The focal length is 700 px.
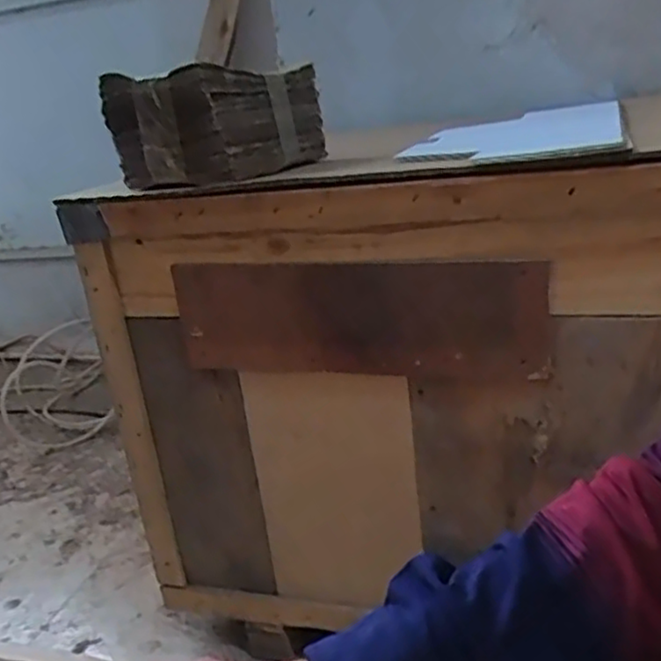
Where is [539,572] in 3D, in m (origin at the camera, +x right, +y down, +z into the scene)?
(0.107, 0.124, 0.357)

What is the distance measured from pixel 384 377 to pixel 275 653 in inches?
17.53

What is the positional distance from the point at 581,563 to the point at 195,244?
1.643 ft

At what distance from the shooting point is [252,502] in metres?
0.838

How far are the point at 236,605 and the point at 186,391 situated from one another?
31.4 centimetres

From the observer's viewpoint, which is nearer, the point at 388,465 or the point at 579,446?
the point at 579,446

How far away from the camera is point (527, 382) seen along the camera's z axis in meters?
0.674

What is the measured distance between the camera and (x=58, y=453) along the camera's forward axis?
149.1 cm

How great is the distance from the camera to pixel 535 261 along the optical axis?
630mm

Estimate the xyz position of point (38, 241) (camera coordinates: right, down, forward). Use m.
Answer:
(-0.824, -0.252, 1.971)

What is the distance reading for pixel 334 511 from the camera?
781mm

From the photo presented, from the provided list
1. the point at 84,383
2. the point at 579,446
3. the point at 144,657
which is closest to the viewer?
the point at 579,446

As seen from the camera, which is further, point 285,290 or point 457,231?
point 285,290

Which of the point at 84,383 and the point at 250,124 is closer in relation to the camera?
the point at 250,124

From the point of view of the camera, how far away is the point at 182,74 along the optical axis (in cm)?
68.7

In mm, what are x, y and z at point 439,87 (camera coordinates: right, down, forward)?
(179, -401, 1154)

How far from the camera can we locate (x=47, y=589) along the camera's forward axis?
3.552ft

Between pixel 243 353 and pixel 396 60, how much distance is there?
0.646m

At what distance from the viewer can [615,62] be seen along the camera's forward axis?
1.067m

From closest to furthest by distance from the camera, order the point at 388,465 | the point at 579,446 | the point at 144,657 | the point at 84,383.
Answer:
the point at 579,446 < the point at 388,465 < the point at 144,657 < the point at 84,383

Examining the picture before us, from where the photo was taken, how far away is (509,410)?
27.34 inches

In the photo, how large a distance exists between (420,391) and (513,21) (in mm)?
670

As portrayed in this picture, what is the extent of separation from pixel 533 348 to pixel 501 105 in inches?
24.54
